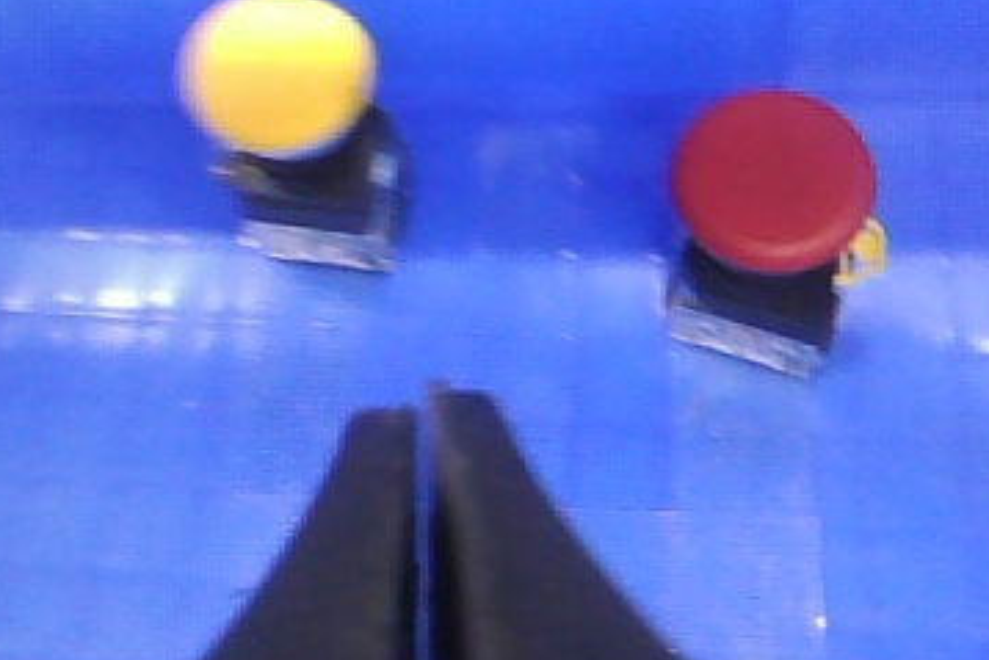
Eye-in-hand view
If the photo is revealed on screen with an upward wipe, which of the yellow button at <274, 64> or the red button at <772, 178> shows up first?
The red button.
If someone pokes the right side of the yellow button at <274, 64> from the camera's perspective, does it slide closer or farther with respect to the red button at <772, 178>?
Farther.
After rotating the image 360 degrees, does the yellow button at <274, 64> appear to the left of the red button at <772, 178>?
Yes.
If the photo is cropped starting at the upper edge, would the red button at <772, 178> be removed before the yellow button at <274, 64>?
No.
